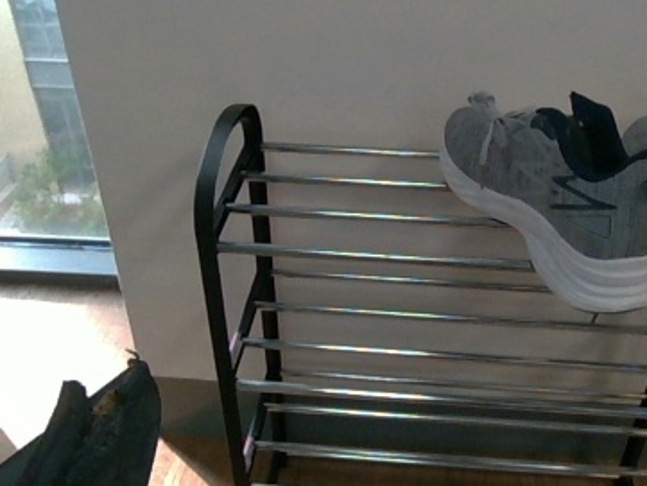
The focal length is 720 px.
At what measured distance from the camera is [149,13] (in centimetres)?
66.2

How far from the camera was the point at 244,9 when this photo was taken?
2.121 ft

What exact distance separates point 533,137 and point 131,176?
1.462 ft

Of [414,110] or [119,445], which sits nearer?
[119,445]

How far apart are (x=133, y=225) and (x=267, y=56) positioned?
0.264 metres

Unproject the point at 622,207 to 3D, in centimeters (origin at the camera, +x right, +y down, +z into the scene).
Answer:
(19.4, -2.3, 45.0)

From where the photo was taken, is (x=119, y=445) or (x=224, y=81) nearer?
(x=119, y=445)

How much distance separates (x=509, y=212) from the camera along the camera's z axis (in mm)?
510

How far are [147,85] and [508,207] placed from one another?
0.380 metres

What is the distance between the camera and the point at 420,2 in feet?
2.032

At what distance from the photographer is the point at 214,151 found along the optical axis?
55.0cm

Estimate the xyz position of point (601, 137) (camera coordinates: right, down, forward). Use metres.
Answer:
(0.197, -0.075, 0.493)

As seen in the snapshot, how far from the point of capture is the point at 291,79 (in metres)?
0.675

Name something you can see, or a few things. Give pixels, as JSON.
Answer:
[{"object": "rack", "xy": [237, 334]}]

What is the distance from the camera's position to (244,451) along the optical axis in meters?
0.797

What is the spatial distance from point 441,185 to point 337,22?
182 mm

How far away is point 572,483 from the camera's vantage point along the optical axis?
33.78 inches

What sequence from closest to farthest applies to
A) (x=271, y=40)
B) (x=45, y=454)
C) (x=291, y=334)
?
1. (x=45, y=454)
2. (x=271, y=40)
3. (x=291, y=334)
